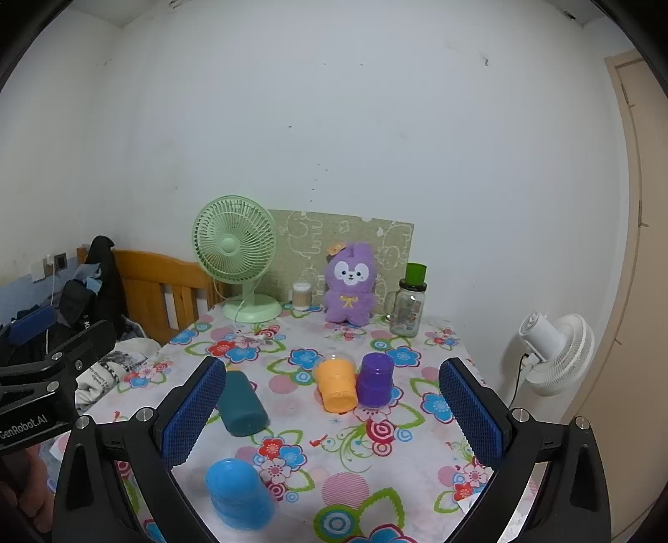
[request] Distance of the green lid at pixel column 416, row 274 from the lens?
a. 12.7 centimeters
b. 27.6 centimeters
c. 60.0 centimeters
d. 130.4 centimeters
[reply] c.
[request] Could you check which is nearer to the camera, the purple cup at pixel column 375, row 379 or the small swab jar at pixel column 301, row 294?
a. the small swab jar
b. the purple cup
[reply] b.
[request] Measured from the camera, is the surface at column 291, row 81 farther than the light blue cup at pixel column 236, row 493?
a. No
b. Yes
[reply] b.
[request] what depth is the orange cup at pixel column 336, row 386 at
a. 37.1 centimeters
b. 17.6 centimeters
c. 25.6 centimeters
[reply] a.
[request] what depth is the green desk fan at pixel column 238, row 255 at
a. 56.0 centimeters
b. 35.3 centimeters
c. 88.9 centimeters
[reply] a.
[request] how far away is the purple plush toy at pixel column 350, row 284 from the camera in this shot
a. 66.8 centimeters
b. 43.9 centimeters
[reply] a.
